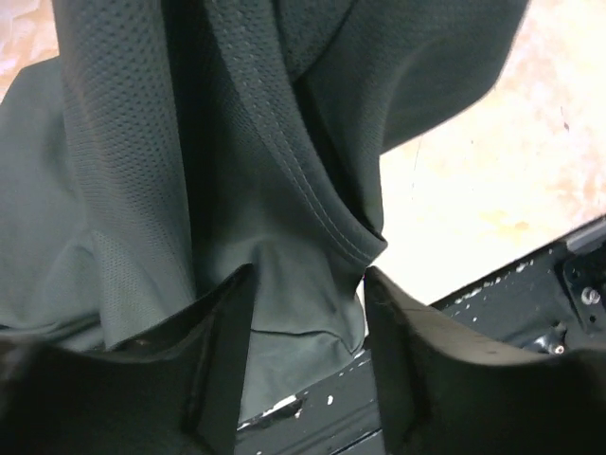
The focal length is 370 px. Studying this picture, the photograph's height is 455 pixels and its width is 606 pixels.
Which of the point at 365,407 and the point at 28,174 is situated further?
the point at 365,407

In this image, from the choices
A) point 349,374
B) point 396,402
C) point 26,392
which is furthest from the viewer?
point 349,374

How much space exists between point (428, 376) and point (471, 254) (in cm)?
26.3

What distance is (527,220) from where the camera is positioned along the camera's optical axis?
1.030ft

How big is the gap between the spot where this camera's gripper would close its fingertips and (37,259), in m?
0.16

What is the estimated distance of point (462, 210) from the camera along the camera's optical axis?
30.3 cm

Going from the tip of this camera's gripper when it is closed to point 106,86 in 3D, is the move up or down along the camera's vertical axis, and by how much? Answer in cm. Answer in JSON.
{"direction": "up", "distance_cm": 4.8}

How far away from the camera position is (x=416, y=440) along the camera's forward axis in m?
0.08

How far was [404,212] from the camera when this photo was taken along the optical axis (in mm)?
294

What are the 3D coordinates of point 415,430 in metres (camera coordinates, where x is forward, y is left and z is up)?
(0.077, -0.022, -0.042)

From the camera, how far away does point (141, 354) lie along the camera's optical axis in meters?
0.07

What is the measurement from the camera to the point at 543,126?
317 mm

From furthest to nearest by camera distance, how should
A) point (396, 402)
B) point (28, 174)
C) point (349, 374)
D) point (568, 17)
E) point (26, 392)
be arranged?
point (568, 17) → point (349, 374) → point (28, 174) → point (396, 402) → point (26, 392)

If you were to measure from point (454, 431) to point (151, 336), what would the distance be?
63mm

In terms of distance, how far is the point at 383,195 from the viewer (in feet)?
0.96

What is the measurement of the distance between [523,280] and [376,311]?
25.0cm

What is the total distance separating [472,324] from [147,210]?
281mm

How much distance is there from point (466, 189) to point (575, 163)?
0.11 metres

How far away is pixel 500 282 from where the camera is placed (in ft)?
1.01

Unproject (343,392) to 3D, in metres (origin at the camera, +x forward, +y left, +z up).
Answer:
(0.283, -0.027, -0.127)

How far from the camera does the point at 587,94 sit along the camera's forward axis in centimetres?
32.5

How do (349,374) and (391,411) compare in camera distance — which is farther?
(349,374)

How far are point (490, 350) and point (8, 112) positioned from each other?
0.28 meters

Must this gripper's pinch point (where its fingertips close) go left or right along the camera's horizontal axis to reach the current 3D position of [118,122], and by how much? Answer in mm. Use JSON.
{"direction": "left", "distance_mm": 43}

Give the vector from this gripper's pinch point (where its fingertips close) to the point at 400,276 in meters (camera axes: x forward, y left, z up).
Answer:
(0.144, -0.072, -0.019)

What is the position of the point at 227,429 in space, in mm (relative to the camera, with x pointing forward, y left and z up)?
(102, 22, -56)

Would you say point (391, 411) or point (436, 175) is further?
point (436, 175)
